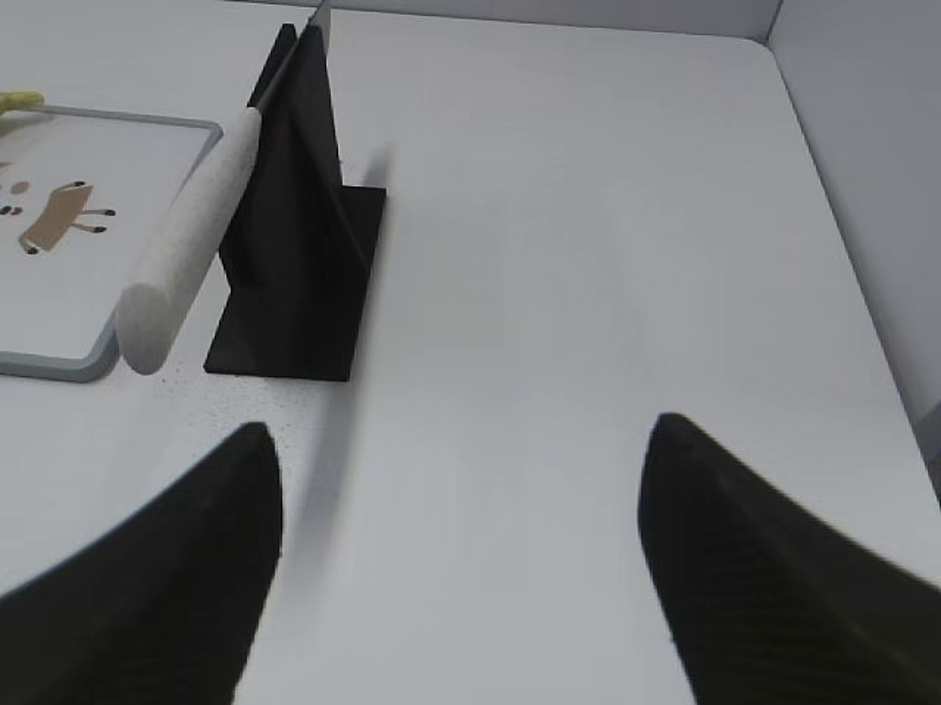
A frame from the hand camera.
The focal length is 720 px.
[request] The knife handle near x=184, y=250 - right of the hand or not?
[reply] No.
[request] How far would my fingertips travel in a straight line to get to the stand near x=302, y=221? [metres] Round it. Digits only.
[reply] 0.29
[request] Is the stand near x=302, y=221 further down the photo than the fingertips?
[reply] No.
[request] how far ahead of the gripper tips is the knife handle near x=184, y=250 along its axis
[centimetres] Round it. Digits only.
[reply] 14
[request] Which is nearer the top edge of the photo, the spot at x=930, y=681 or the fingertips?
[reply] The fingertips.
